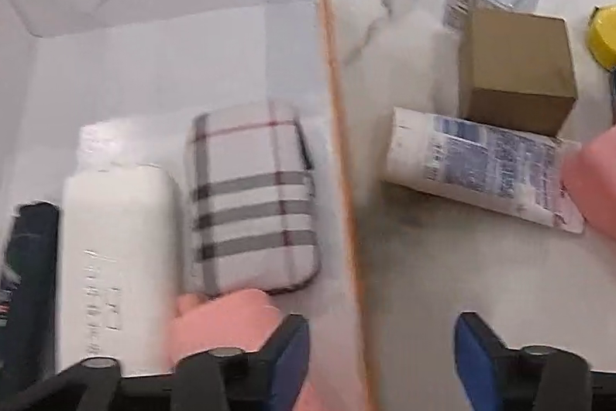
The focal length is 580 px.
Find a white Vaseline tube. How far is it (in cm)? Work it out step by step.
Position in the image: (500, 170)
Edges: (480, 206), (498, 128)
Size in pixels = √((498 − 480)² + (206 − 128)²) = 80 px
Physical size ≈ 4.3 cm
Distance = focal length × physical size ÷ size in pixels = 580 × 4.3 ÷ 80 = 31.2 cm
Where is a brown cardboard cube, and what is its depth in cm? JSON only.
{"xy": [517, 76], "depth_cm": 28.8}
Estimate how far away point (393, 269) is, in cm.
28.6
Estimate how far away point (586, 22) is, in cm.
36.7
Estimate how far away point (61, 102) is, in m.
0.320
